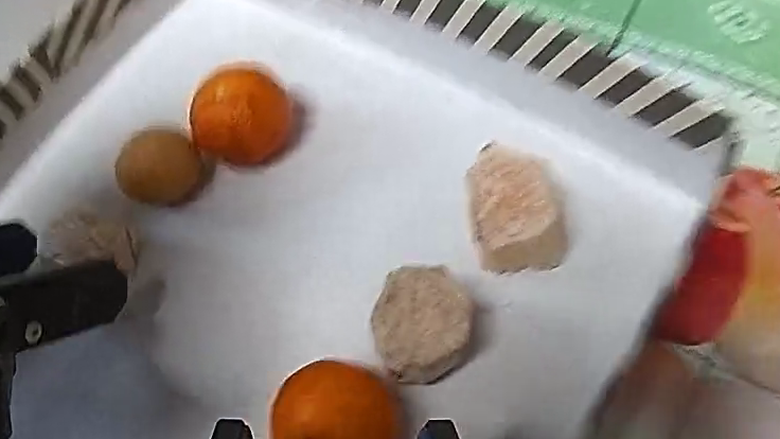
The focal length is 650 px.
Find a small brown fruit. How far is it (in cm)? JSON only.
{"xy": [161, 171], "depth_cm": 20.0}
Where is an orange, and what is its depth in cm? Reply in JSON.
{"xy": [332, 410], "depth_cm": 14.7}
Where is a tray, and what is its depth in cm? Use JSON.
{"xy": [255, 281], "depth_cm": 19.4}
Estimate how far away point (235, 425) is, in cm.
11.6
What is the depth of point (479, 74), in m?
0.19
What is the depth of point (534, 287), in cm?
17.0
